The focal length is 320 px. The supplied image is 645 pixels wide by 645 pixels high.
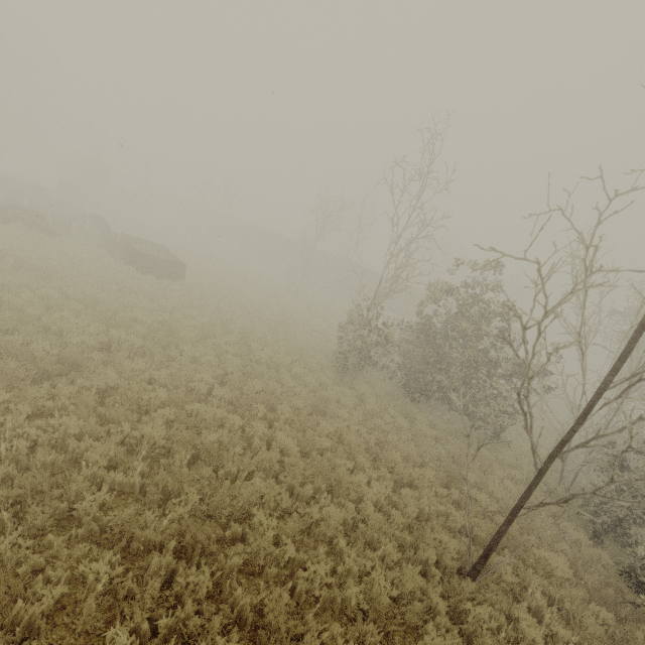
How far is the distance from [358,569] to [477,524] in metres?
3.91

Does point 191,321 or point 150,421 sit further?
point 191,321

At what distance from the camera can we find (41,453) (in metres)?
5.25

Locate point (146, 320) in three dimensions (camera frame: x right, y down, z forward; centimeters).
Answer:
(-672, -6, 1233)

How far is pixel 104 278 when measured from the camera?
1514cm

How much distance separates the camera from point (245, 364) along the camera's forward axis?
40.1 feet

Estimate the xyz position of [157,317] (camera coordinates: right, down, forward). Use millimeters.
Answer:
(-6850, -189, 13406)

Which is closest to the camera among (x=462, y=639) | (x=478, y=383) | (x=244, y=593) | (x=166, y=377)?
(x=244, y=593)

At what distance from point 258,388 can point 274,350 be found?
4.46 m

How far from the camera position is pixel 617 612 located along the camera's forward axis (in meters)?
7.01

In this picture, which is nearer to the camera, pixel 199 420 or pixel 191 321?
pixel 199 420

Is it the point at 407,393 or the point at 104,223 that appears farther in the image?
the point at 104,223

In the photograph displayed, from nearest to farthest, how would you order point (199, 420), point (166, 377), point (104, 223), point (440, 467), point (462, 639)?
point (462, 639), point (199, 420), point (166, 377), point (440, 467), point (104, 223)

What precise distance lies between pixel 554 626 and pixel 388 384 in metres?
10.8

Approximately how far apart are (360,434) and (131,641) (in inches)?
316

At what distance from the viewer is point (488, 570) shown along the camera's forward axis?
632cm

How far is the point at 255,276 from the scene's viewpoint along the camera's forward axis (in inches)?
1307

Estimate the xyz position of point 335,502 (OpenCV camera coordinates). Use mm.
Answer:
(279, 3983, 7141)

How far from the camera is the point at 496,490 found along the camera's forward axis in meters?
10.1

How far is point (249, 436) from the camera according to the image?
834 centimetres
